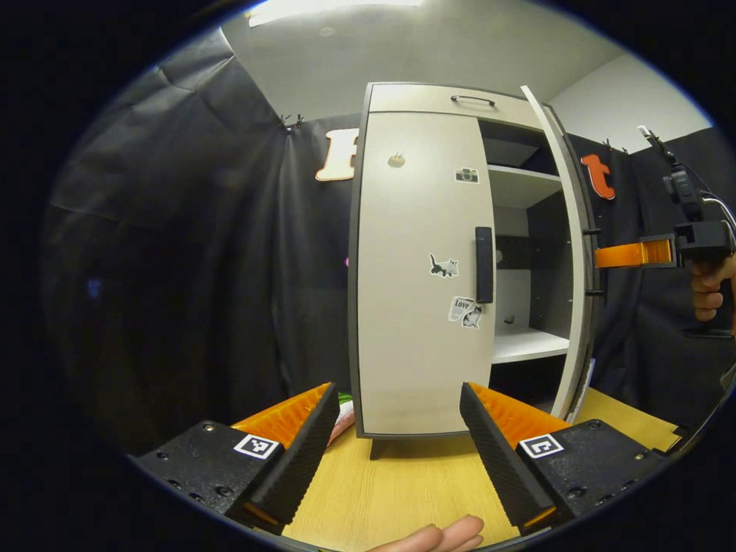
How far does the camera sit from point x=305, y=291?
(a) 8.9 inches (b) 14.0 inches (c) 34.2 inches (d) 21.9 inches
(c) 34.2 inches
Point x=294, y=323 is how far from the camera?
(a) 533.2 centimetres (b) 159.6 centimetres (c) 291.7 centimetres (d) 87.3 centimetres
(d) 87.3 centimetres
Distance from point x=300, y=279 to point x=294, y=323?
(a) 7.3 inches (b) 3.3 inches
(a) 7.3 inches
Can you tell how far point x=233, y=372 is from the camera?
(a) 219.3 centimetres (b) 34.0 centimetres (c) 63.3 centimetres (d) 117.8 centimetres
(c) 63.3 centimetres
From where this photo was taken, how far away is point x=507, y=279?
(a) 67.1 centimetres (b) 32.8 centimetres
(a) 67.1 centimetres
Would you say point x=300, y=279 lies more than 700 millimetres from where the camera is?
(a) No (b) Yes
(b) Yes
